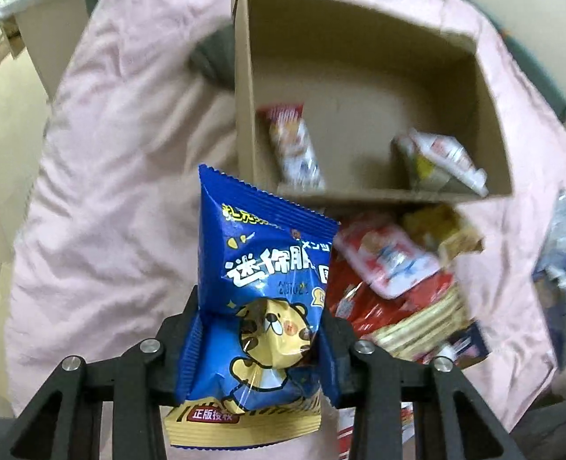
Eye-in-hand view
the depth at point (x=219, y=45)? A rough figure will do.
About 27cm.

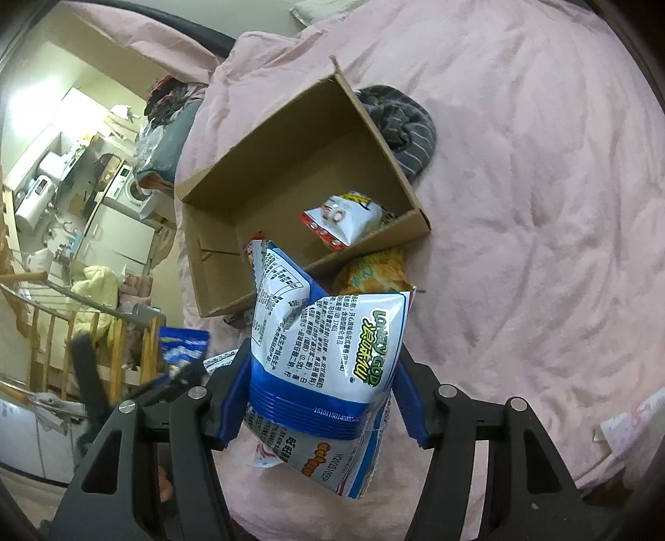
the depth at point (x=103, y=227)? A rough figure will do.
About 184cm.

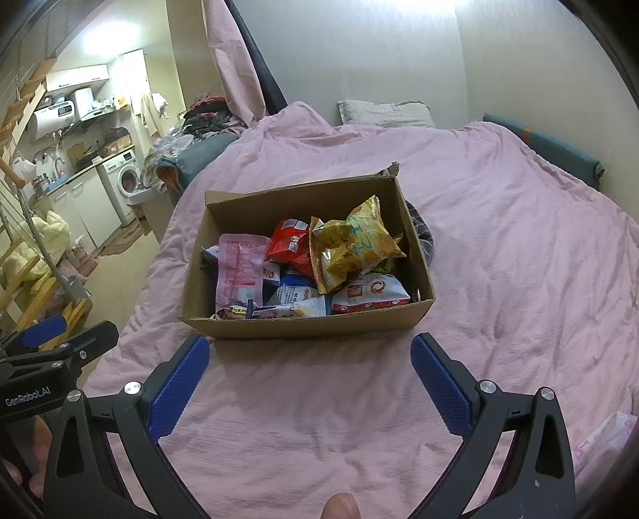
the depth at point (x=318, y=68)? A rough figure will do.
About 125cm.

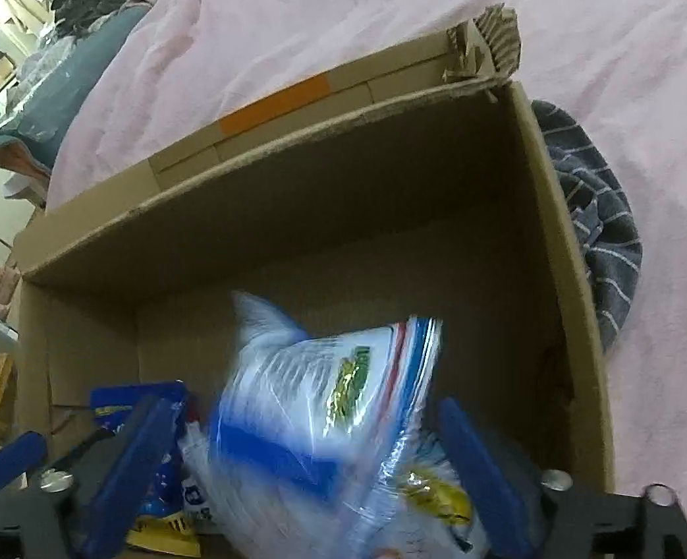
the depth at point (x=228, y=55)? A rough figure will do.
About 52cm.

